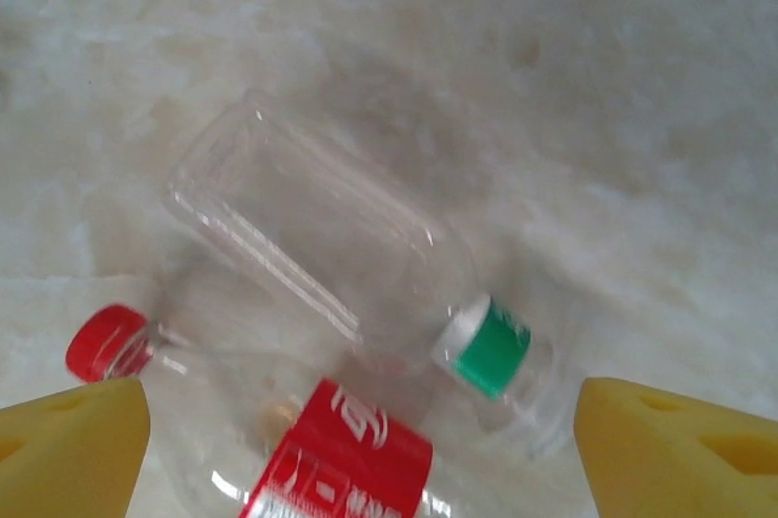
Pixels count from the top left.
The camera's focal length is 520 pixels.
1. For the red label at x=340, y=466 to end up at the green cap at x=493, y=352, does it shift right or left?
Right
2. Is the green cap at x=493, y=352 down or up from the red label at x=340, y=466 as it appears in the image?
Up
